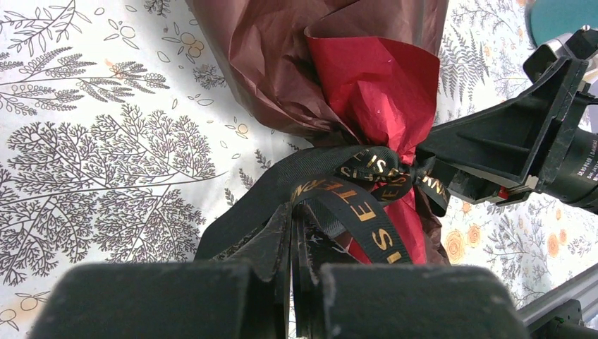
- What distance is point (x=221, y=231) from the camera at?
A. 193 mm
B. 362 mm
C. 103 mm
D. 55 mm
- A
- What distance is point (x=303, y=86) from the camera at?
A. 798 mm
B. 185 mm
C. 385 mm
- B
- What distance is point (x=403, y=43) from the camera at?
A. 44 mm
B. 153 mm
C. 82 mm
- B
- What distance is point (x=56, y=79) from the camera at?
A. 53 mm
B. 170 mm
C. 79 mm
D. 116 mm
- B
